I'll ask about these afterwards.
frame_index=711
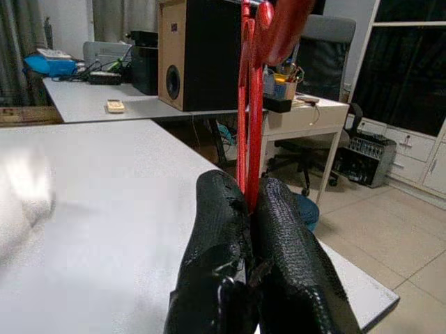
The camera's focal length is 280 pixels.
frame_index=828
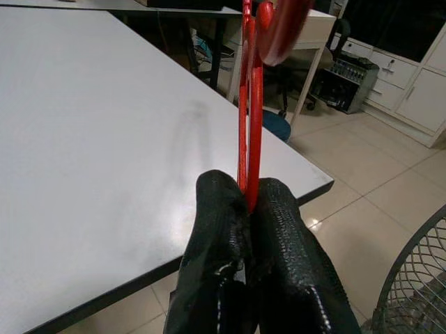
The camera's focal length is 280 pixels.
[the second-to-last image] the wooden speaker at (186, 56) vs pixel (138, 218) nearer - Pixel (138, 218)
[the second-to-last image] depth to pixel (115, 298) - 252 mm
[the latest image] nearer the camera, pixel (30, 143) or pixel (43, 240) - Pixel (43, 240)
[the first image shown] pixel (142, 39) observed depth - 1173 mm
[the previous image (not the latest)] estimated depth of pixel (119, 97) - 1021 mm
